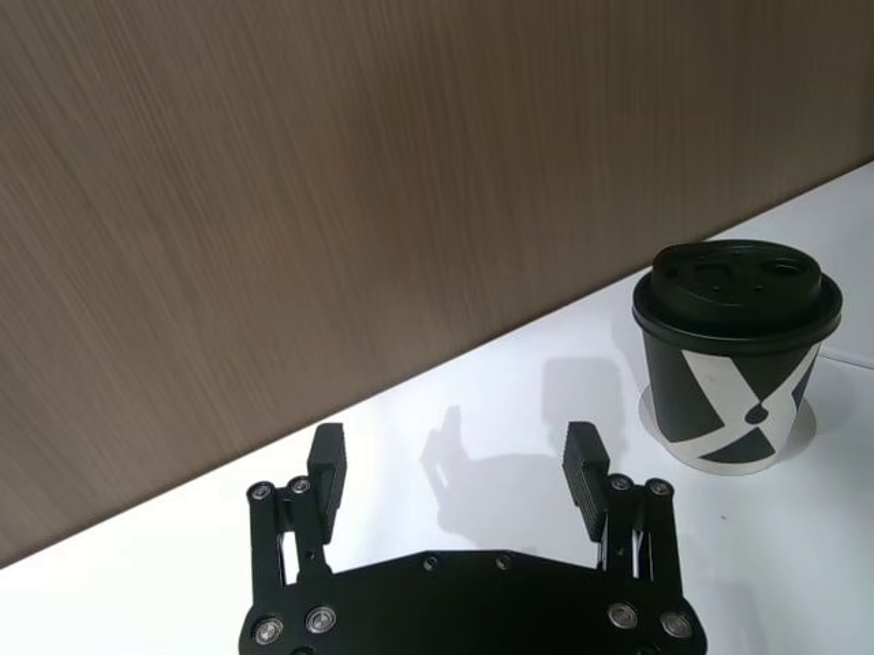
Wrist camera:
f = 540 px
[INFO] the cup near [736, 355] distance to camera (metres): 0.23
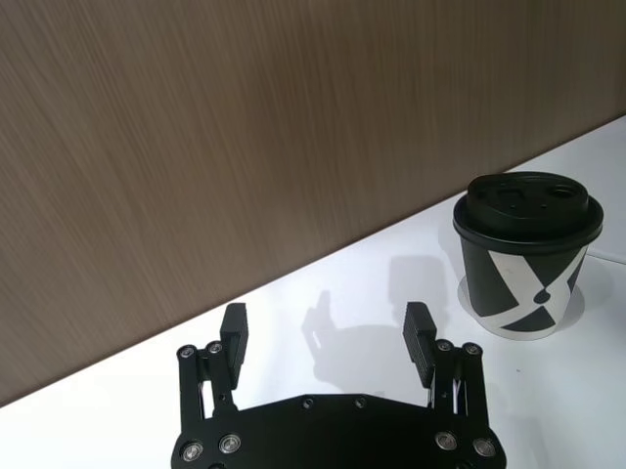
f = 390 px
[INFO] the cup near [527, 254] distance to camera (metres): 0.23
